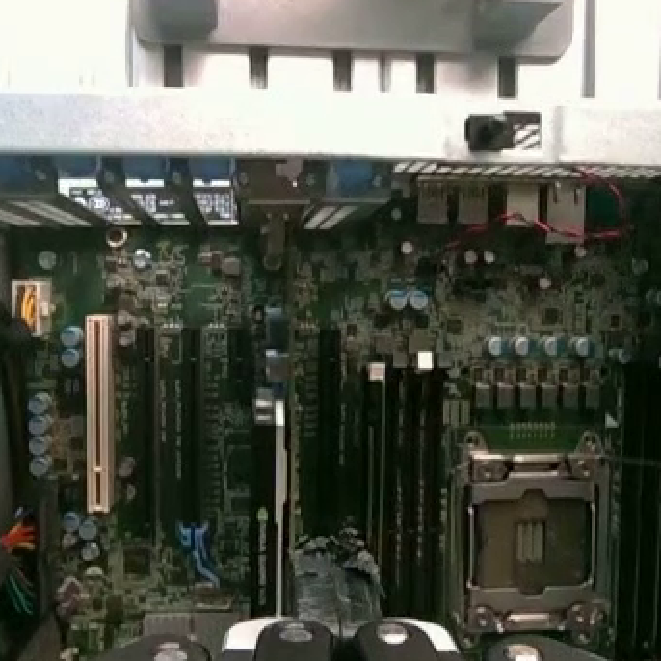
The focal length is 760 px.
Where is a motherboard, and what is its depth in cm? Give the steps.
Location: (361, 421)
Endpoints: (28, 421), (626, 417)
Size in pixels = sqrt((626 - 28)**2 + (421 - 417)**2) = 598 px
Actual size ~ 27.4 cm
Distance = focal length * actual size / size in pixels = 760 * 27.4 / 598 = 34.8 cm
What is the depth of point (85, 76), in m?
0.35
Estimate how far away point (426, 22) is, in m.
0.36
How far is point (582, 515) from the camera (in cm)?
35.5
